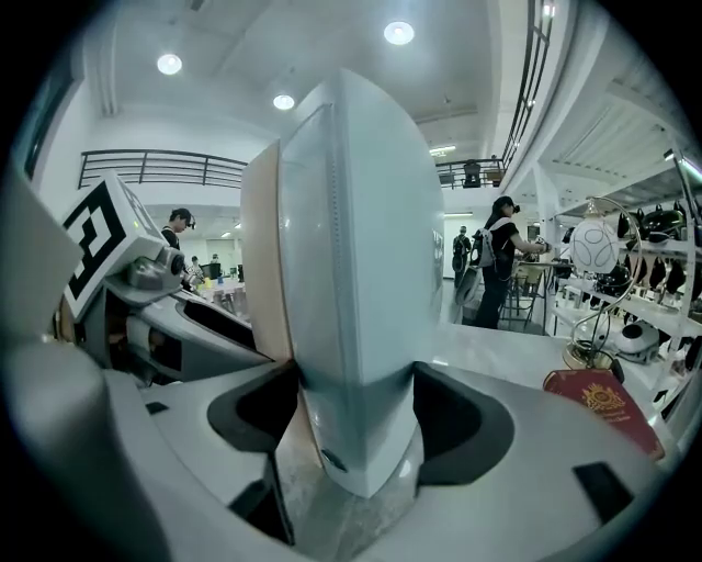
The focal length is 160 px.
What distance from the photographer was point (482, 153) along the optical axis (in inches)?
189.55

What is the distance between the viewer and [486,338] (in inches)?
16.78

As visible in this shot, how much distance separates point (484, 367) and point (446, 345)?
0.421 ft

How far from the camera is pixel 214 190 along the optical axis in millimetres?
2825

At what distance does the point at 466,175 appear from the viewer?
3744 millimetres

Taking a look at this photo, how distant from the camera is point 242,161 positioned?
3343 millimetres

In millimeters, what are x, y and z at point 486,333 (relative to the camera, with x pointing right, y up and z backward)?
(448, -172, -458)

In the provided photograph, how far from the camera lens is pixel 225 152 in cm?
292.6

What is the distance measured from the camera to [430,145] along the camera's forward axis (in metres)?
5.56

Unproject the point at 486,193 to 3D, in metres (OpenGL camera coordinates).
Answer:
(3.569, 2.395, -3.423)

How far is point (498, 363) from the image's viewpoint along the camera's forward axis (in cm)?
30.3

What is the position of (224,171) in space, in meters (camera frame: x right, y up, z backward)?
(-3.272, 2.786, -3.040)

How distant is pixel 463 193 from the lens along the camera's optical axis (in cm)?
372.3

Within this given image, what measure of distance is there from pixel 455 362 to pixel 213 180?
5.20 m
